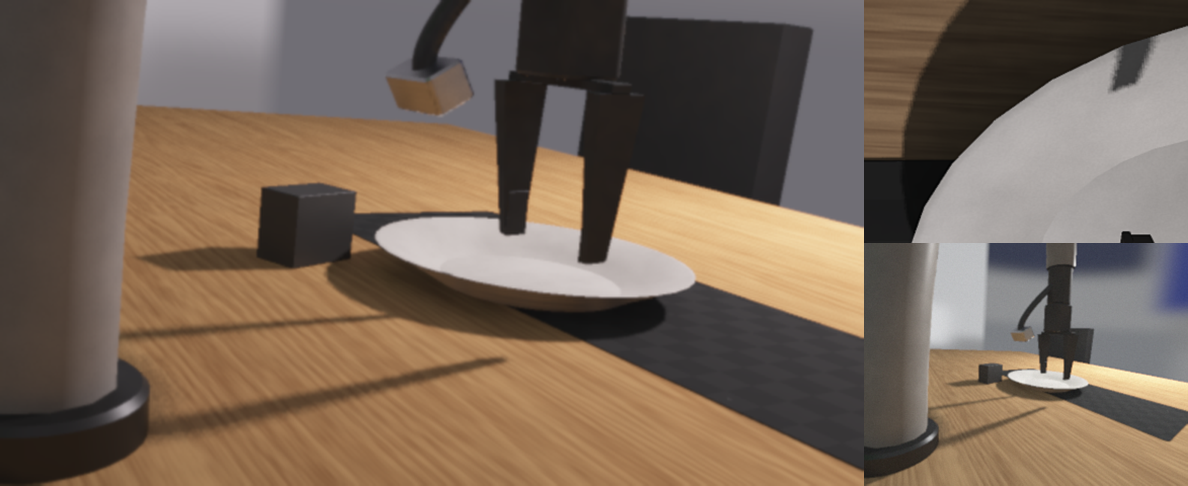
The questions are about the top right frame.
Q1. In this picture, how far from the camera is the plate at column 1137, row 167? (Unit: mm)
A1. Around 157 mm.

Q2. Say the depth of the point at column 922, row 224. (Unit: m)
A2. I'd say 0.145 m.

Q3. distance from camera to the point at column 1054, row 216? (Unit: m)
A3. Looks like 0.170 m.

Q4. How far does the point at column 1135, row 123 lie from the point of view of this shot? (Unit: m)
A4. Roughly 0.142 m from the viewpoint.

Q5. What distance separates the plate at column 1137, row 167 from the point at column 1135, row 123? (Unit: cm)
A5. I get 2.3 cm.

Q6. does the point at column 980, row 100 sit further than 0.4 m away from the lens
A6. no

